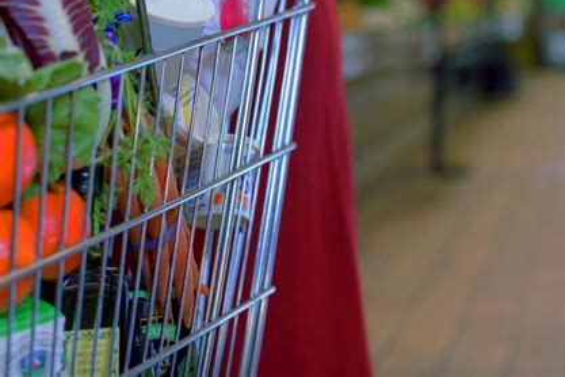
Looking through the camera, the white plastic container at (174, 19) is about 5.9 ft away.
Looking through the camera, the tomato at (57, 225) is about 5.4 ft away.
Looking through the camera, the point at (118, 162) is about 5.6 ft away.
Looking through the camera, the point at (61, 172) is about 5.4 ft away.
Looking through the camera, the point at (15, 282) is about 5.2 ft away.
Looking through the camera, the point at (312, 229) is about 7.7 ft away.
